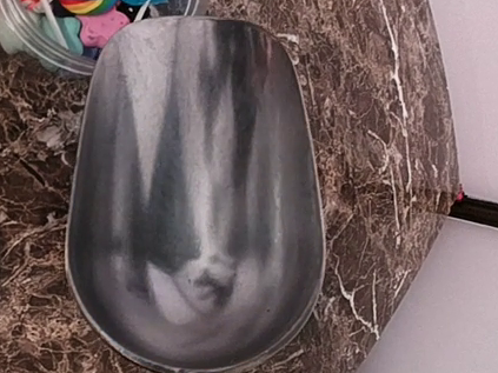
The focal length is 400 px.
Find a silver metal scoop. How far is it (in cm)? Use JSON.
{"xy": [196, 248], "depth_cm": 9.9}
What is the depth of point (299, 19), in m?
0.267
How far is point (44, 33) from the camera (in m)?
0.139
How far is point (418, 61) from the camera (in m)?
0.392
